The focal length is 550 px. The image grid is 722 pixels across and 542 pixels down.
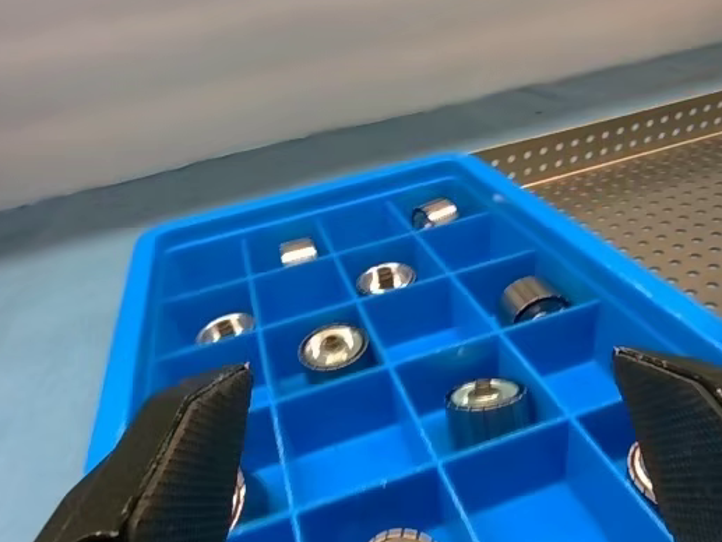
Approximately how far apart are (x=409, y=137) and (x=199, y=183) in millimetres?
229

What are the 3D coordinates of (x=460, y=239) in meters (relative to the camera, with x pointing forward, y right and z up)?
(0.338, 0.061, 0.019)

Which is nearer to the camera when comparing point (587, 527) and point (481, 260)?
point (587, 527)

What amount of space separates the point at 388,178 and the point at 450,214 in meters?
0.05

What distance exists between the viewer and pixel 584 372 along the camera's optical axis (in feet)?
0.83

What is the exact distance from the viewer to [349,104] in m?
0.66

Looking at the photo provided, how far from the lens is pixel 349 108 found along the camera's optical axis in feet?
2.17

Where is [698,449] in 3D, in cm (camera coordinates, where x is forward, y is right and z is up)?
(7.4, 4.8, -2.5)

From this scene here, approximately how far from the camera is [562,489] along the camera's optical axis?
7.99 inches

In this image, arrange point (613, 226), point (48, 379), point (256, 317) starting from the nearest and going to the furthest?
point (256, 317) → point (48, 379) → point (613, 226)

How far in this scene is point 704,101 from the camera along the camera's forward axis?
472 mm

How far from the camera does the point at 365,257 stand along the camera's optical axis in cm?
32.5

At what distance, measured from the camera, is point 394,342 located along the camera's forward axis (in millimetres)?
291

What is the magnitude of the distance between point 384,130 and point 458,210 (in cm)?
28.9

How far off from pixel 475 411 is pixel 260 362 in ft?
0.37

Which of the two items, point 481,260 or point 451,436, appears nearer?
point 451,436

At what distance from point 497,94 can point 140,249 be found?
0.51 m

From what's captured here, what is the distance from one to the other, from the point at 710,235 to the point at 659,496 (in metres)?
0.32

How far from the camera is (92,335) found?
1.178ft

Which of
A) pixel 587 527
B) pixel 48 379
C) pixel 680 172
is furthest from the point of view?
pixel 680 172

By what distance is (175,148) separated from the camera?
0.63 meters

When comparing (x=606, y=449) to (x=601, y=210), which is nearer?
(x=606, y=449)

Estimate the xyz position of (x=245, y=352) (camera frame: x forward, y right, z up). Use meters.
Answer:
(0.268, -0.056, -0.040)
